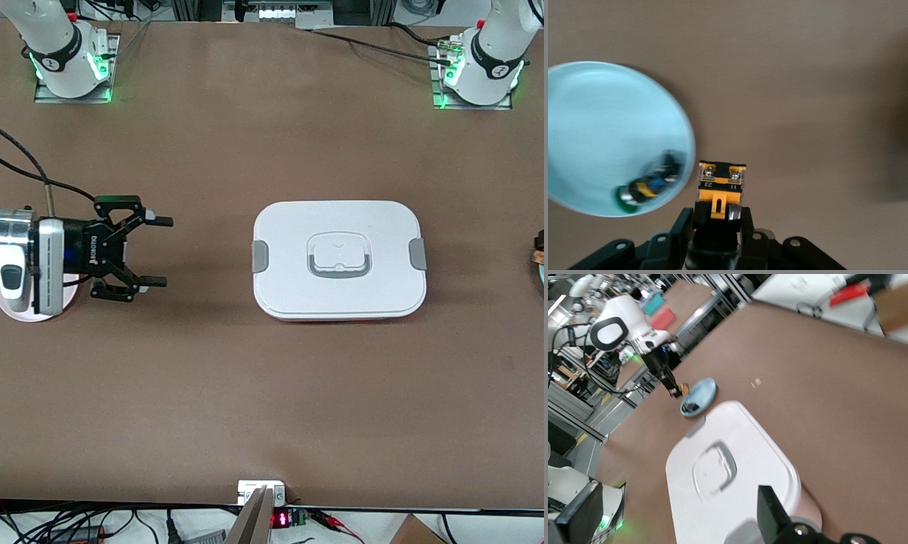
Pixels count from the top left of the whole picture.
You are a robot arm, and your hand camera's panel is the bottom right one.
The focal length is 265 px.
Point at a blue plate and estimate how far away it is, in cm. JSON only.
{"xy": [699, 396], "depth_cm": 103.9}
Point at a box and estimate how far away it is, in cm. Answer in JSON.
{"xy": [732, 482], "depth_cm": 43.4}
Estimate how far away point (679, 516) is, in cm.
47.4
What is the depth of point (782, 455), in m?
0.40
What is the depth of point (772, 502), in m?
0.13
